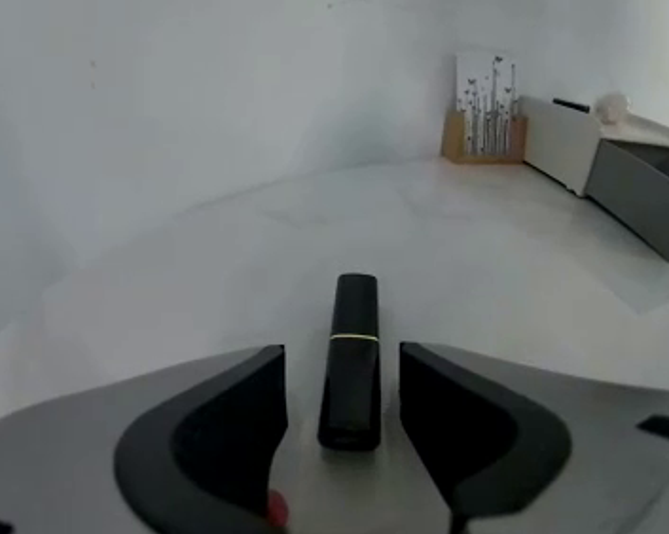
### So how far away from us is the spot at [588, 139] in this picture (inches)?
The camera is 8.3 in from the spot at [588, 139].

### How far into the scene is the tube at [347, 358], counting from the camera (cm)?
About 10.8 cm from the camera.

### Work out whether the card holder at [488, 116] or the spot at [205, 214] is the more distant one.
The card holder at [488, 116] is further away.

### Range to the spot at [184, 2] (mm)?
It's 206 mm away.

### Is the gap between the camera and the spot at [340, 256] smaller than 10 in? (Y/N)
Y.

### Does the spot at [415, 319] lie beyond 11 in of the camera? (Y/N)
N.

